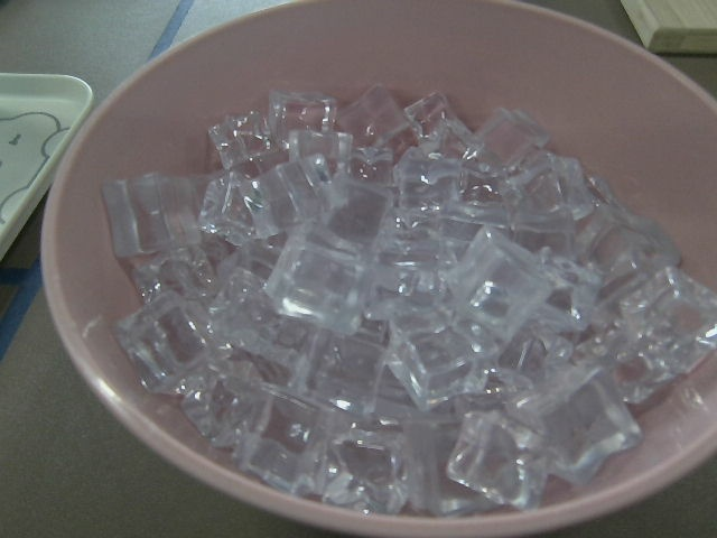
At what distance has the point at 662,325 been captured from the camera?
0.473ft

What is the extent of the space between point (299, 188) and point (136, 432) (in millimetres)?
106

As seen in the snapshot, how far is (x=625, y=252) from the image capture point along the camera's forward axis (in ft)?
0.56

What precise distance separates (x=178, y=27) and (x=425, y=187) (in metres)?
0.29

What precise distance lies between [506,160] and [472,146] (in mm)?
16

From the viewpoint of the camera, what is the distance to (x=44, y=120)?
1.048 ft

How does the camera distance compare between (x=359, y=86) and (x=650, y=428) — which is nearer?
(x=650, y=428)

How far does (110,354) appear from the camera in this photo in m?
0.12

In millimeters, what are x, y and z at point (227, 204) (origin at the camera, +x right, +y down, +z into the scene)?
(-46, -24, 182)

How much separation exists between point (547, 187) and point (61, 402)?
0.21 metres

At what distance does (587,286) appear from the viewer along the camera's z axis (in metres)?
0.17

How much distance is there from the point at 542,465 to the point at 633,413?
0.105 feet

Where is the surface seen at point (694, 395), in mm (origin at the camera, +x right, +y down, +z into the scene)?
(83, 31, 129)

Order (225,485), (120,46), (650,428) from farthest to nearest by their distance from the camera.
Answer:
(120,46), (650,428), (225,485)

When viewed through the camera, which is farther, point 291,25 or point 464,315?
point 291,25

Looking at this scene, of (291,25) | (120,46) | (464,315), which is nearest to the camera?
(464,315)

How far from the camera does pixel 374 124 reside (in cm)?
22.8

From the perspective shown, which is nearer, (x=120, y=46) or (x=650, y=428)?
(x=650, y=428)

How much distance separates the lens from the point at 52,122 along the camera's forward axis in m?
0.32

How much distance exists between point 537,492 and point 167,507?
0.427 feet

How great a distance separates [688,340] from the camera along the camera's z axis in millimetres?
140

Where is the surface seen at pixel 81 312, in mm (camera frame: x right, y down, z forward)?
(-66, 9, 124)

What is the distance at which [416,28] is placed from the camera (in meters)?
0.22
